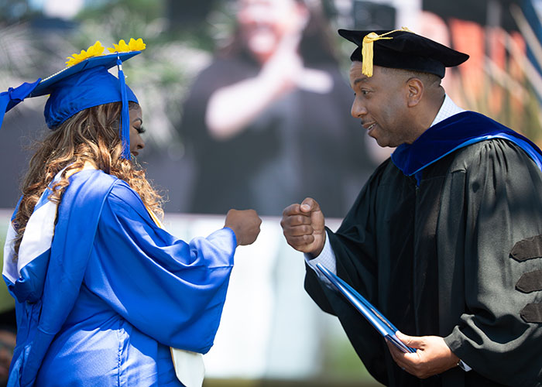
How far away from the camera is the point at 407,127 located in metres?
5.45

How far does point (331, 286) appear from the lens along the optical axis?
18.7 feet

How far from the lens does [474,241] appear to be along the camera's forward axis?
4691 millimetres

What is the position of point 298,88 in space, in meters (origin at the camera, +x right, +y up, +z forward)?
(0.21, 0.79, 9.14)

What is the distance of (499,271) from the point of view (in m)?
4.50

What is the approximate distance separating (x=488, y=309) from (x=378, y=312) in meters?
0.67

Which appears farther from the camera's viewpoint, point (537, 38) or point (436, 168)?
point (537, 38)

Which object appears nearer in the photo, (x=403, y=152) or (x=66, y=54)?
(x=403, y=152)

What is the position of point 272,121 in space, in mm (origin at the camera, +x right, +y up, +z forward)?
(9, 539, 9109)

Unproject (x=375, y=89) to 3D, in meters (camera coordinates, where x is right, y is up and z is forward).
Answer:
(0.47, 0.46, 5.37)

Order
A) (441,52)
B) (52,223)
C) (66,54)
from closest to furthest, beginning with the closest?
(52,223) < (441,52) < (66,54)

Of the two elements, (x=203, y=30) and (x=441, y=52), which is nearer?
(x=441, y=52)

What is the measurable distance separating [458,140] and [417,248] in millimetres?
492

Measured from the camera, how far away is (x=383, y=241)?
5.62 metres

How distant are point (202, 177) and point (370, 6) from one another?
179cm

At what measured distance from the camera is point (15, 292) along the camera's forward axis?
4.43 metres

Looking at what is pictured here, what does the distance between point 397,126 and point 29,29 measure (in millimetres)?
4226

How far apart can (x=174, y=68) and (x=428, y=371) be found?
16.0 feet

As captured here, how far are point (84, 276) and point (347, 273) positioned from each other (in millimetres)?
1668

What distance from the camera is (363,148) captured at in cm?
915

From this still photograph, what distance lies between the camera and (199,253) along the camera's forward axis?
4613 millimetres

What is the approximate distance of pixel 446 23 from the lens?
29.8ft

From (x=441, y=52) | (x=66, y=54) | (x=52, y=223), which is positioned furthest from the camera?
(x=66, y=54)
